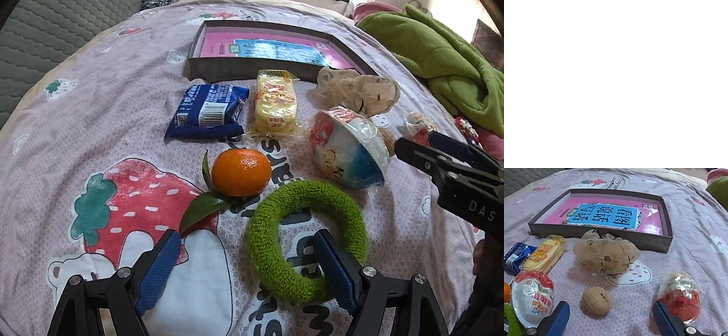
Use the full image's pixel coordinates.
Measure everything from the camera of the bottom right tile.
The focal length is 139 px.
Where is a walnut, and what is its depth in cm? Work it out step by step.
Location: (596, 300)
Edge pixels: (581, 297), (611, 305)
Apparent size = sqrt((611 - 581)^2 + (305 - 297)^2) = 31 px
Physical size: about 3.5 cm
Depth = focal length * physical size / apparent size = 139 * 3.5 / 31 = 15.7 cm
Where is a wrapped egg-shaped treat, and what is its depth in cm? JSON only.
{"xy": [681, 295], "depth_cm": 12.9}
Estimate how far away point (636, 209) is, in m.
0.353
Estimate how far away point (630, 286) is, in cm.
17.9
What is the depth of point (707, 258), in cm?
22.7
